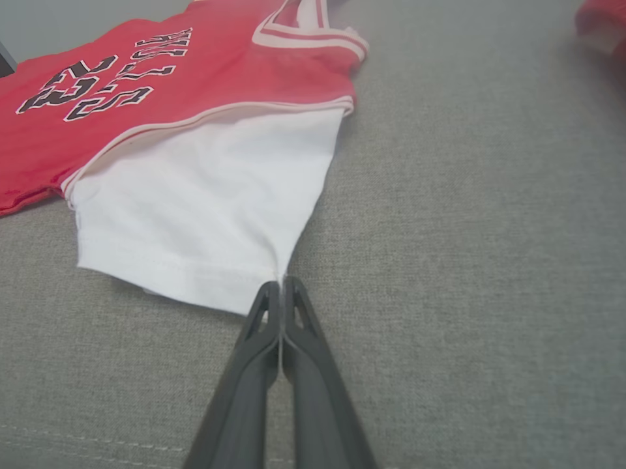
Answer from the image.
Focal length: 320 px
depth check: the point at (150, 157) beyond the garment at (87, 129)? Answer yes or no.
no
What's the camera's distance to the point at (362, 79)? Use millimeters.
186mm
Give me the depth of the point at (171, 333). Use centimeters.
12.3cm
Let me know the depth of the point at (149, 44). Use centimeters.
27.6cm
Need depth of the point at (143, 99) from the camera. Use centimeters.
20.8cm
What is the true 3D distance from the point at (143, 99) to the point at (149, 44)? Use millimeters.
111mm
